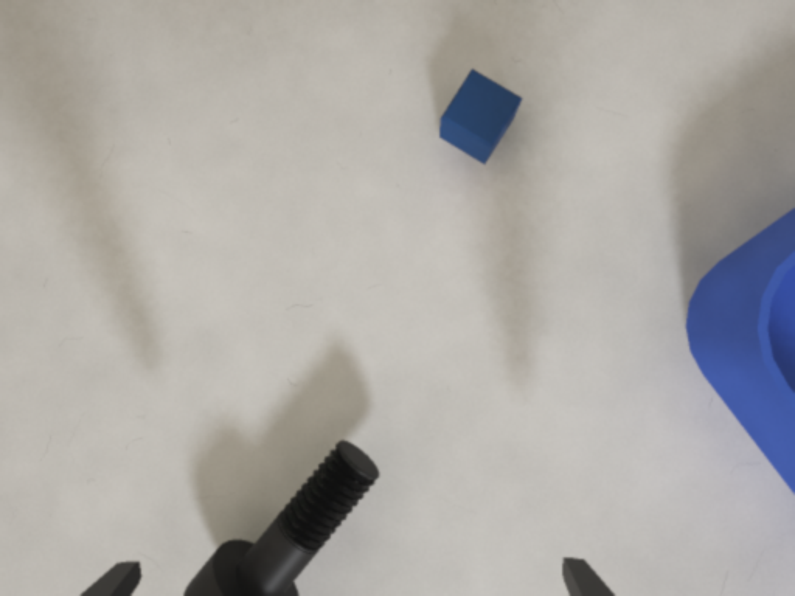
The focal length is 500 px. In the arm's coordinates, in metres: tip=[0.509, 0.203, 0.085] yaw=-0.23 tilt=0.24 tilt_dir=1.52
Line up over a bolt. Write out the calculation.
Bolt: at (291, 531)
Going straight down, the gripper lands at: (366, 515)
Offset right in the image ≈ -0.018 m
Offset up in the image ≈ 0.004 m
Image right, in the arm's axes = (cos(yaw), sin(yaw)) = (cos(-0.23), sin(-0.23)) = (0.974, -0.228)
Image up, in the arm's axes = (-sin(yaw), cos(yaw)) = (0.228, 0.974)
Move = offset right × image right + offset up × image up = -0.018 × (0.974, -0.228) + 0.004 × (0.228, 0.974) = (-0.017, 0.008) m
Target = tip + move = (0.509, 0.203) + (-0.017, 0.008) = (0.492, 0.211) m
Distance to move = √((-0.017)² + 0.008²) = 0.019 m
Already lined up (within 0.02 m)? 0.019 < 0.02, so yes
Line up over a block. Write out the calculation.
Block: at (479, 115)
Going straight down, the gripper lands at: (366, 515)
Offset right in the image ≈ 0.036 m
Offset up in the image ≈ 0.119 m
Image right, in the arm's axes = (cos(yaw), sin(yaw)) = (cos(-0.23), sin(-0.23)) = (0.974, -0.228)
Image up, in the arm's axes = (-sin(yaw), cos(yaw)) = (0.228, 0.974)
Move = offset right × image right + offset up × image up = 0.036 × (0.974, -0.228) + 0.119 × (0.228, 0.974) = (0.062, 0.108) m
Target = tip + move = (0.509, 0.203) + (0.062, 0.108) = (0.571, 0.311) m
Distance to move = √(0.062² + 0.108²) = 0.125 m
Already lined up (within 0.02 m)? 0.125 ≥ 0.02, so no
